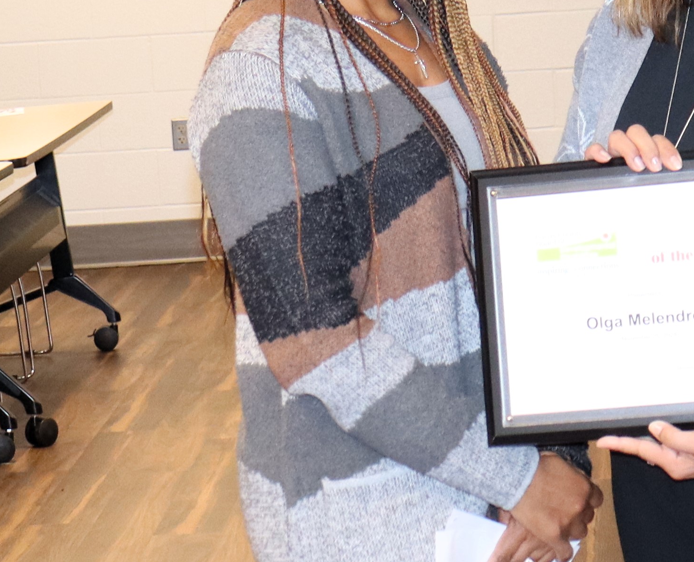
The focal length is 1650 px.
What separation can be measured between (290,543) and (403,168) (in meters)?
0.33

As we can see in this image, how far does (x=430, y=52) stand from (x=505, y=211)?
0.26 m

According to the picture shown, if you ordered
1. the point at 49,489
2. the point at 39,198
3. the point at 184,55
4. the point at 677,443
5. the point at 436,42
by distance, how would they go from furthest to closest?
the point at 184,55 → the point at 39,198 → the point at 49,489 → the point at 436,42 → the point at 677,443

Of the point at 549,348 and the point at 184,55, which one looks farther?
the point at 184,55

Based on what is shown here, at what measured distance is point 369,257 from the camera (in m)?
1.39

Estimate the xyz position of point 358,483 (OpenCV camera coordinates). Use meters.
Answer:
(0.01, 0.17, 1.39)

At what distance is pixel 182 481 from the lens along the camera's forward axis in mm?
4094

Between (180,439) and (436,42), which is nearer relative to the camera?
(436,42)

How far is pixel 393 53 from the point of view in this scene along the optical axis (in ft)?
4.87

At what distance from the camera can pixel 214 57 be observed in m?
1.40

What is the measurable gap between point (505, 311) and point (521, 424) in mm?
94

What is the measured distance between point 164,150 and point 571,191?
18.3 feet

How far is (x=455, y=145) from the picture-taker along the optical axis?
146 cm

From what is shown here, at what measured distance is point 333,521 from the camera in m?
1.39

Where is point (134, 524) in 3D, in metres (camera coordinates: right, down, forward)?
(-0.49, 0.56, 3.81)

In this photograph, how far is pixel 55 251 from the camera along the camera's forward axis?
576 cm

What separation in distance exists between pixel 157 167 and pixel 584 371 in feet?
18.4

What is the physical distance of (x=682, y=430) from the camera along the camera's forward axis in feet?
4.42

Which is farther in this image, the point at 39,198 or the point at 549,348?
the point at 39,198

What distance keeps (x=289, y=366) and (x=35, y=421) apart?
3233 mm

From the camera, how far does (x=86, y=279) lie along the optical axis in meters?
6.77

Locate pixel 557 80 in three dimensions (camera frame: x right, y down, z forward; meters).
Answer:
(0.86, -0.82, 6.76)

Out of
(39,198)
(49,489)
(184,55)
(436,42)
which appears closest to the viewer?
(436,42)
